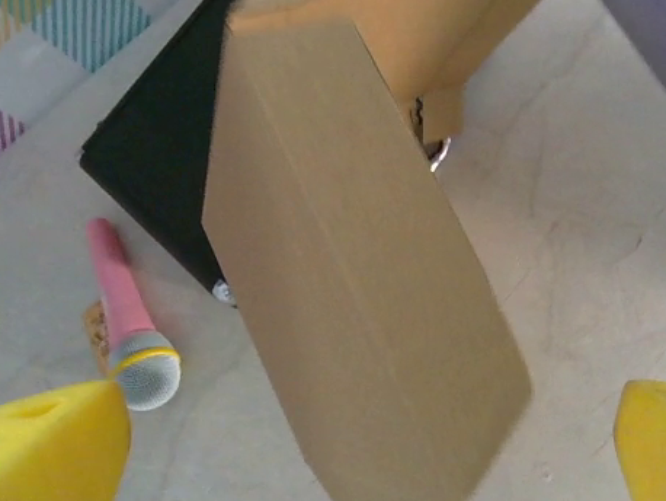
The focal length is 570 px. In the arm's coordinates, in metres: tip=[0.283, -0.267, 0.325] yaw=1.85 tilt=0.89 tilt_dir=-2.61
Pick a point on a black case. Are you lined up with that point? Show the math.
Black case: pixel (146, 152)
Spot straight below the gripper: (512, 429)
Gap right in the picture ~ -0.254 m
Gap up in the picture ~ 0.203 m
Picture right, in the arm's axes = (cos(yaw), sin(yaw)) = (cos(1.85), sin(1.85)) = (-0.276, 0.961)
Picture up, in the arm's axes = (-sin(yaw), cos(yaw)) = (-0.961, -0.276)
Move = gap right * picture right + gap up * picture up = -0.254 * (-0.276, 0.961) + 0.203 * (-0.961, -0.276) = (-0.125, -0.300) m
New position = tip + move = (0.283, -0.267) + (-0.125, -0.300) = (0.158, -0.567) m
Length of the move = sqrt((-0.125)**2 + (-0.300)**2) = 0.325 m
Lined up (within 0.02 m)? 0.325 >= 0.02, so no
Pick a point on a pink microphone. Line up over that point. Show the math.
Pink microphone: pixel (141, 356)
Spot straight below the gripper: (512, 429)
Gap right in the picture ~ -0.254 m
Gap up in the picture ~ 0.051 m
Picture right, in the arm's axes = (cos(yaw), sin(yaw)) = (cos(1.85), sin(1.85)) = (-0.276, 0.961)
Picture up, in the arm's axes = (-sin(yaw), cos(yaw)) = (-0.961, -0.276)
Move = gap right * picture right + gap up * picture up = -0.254 * (-0.276, 0.961) + 0.051 * (-0.961, -0.276) = (0.021, -0.258) m
New position = tip + move = (0.283, -0.267) + (0.021, -0.258) = (0.304, -0.525) m
Length of the move = sqrt(0.021**2 + (-0.258)**2) = 0.259 m
Lined up already (within 0.02 m)? 0.259 >= 0.02, so no
